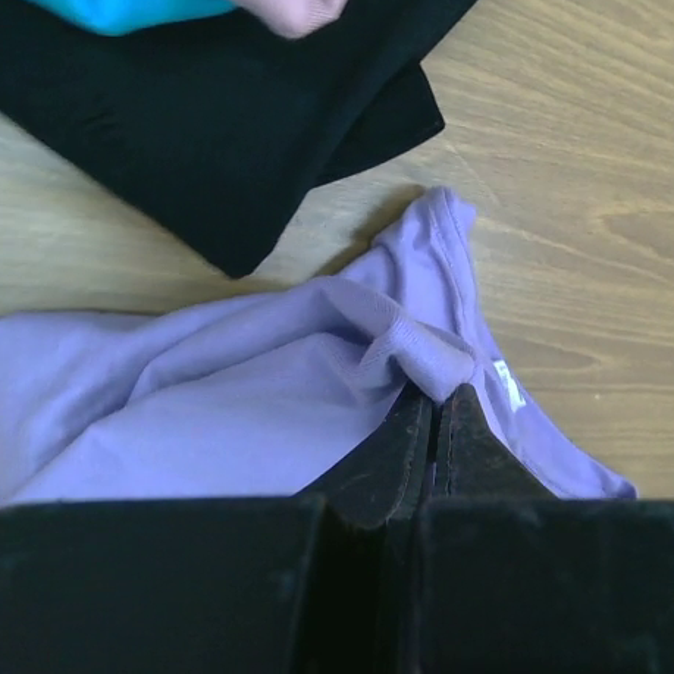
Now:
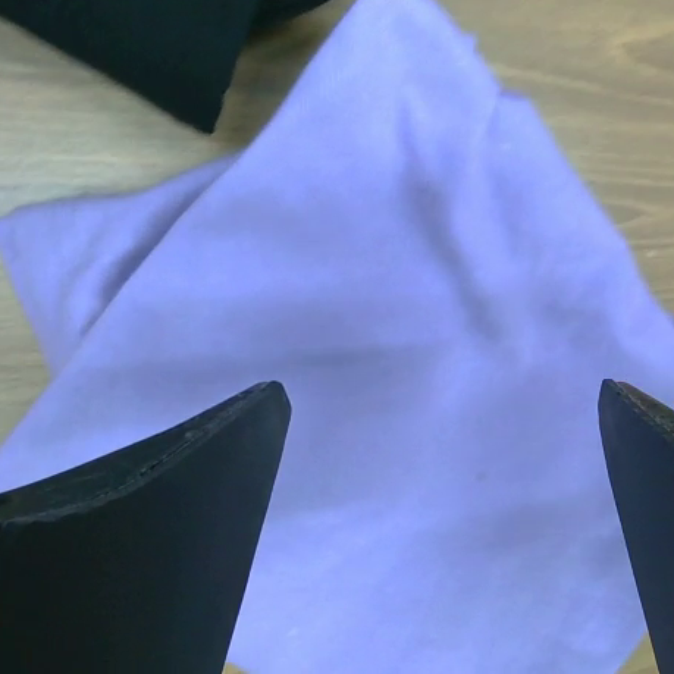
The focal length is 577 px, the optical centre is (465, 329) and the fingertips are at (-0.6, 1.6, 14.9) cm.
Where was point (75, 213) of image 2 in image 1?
[62, 337]
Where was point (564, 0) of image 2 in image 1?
[559, 173]
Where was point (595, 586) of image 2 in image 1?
out of view
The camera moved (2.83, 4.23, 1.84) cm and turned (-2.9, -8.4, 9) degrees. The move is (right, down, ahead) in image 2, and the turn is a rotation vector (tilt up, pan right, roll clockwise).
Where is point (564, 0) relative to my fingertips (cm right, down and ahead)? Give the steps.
Match in image 1: (559, 173)
Lens distortion: small
With the camera's turn undone = (559, 173) rotated by (2.9, 8.4, -9) degrees = (621, 115)
Disparity in y = 115 - 0 = 115 px
Pixels from centre = 115 - 329 = -214 px
Depth = (focal length * move down - pixels from centre * move ahead) / disparity = (577 * 4.23 - (-214) * 1.84) / 115 = (2440.71 - (-393.76)) / 115 = 2834.47 / 115 = 24.6 cm
Right of the camera ≈ 4.3 cm
Down from the camera ≈ -14.2 cm
From the fingertips = (right, down, depth) - fingertips = (4.3, -14.2, 24.6) - (-0.6, 1.6, 14.9) = (4.9, -15.8, 9.7) cm
Is that point where the fingertips would close? no
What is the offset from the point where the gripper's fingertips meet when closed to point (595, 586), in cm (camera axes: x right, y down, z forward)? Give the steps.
Match in image 1: out of view, so can't triangulate
Depth ≈ 26.4 cm
Right of the camera ≈ 6.0 cm
Down from the camera ≈ 11.9 cm
From the fingertips = (right, down, depth) - fingertips = (6.0, 11.9, 26.4) - (-0.6, 1.6, 14.9) = (6.6, 10.3, 11.5) cm
Is that point where the fingertips would close? no
